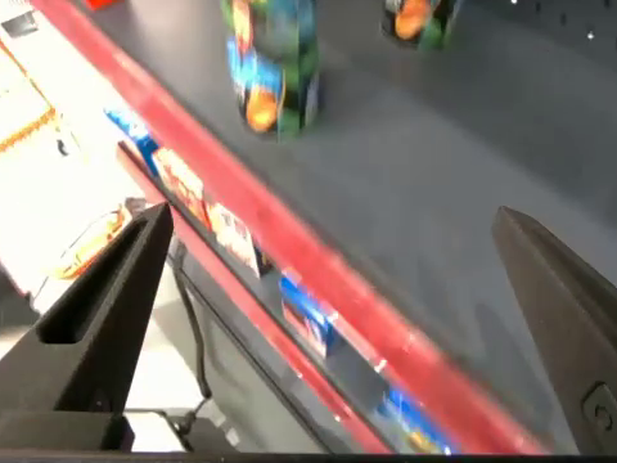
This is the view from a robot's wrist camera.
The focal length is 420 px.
The camera's distance to the can at column 275, row 64 comes out to two hundred ninety-two millimetres.
The distance of the can at column 275, row 64 from the spot at column 431, row 172 is about one hundred forty millimetres.
The depth of the spot at column 269, row 44 is two hundred eighty-one millimetres.
Measured from the camera, the spot at column 472, row 126 is three hundred forty-seven millimetres away.
The distance from the camera to the spot at column 431, row 172 is three hundred twenty-two millimetres.
